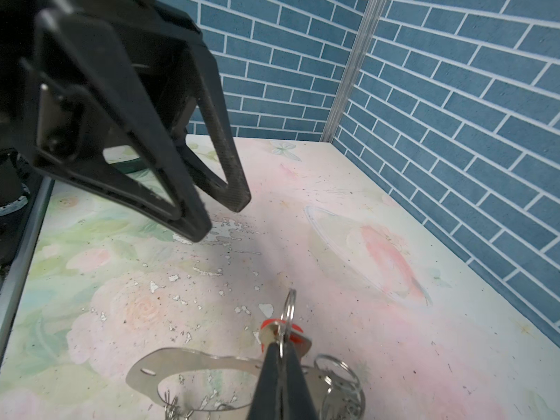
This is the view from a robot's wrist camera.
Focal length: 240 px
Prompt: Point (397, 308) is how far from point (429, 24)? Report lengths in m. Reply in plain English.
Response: The Euclidean distance from point (429, 24) to point (397, 308) measures 0.620 m.

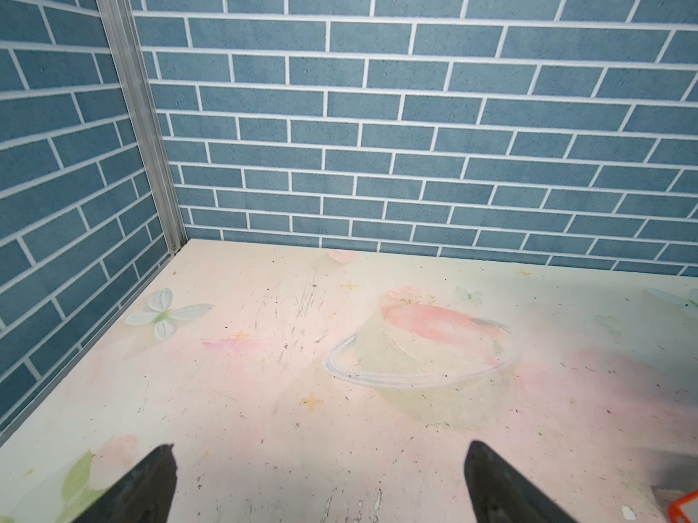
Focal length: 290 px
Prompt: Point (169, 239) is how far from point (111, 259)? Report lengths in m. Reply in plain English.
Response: The Euclidean distance from point (111, 259) to point (169, 239) measures 0.131 m.

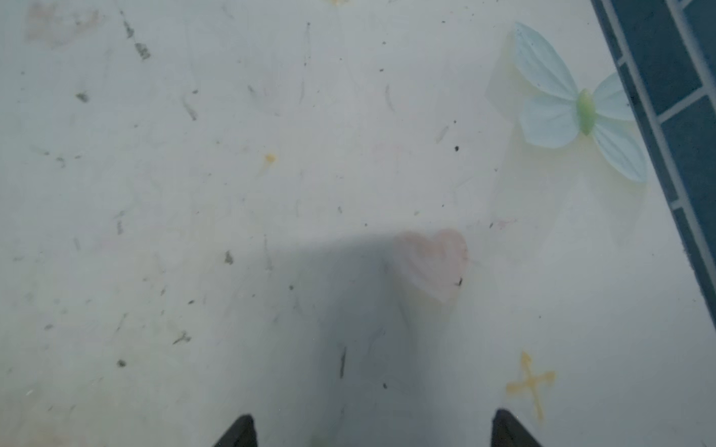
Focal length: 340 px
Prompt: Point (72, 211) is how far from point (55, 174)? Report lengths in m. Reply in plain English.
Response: The Euclidean distance from point (55, 174) to point (72, 211) measures 0.017 m.

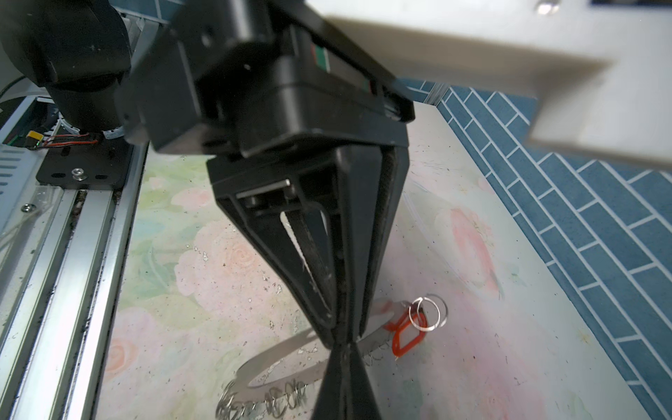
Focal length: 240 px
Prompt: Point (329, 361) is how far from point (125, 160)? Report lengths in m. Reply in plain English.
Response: The Euclidean distance from point (125, 160) to point (329, 361) measures 0.358 m.

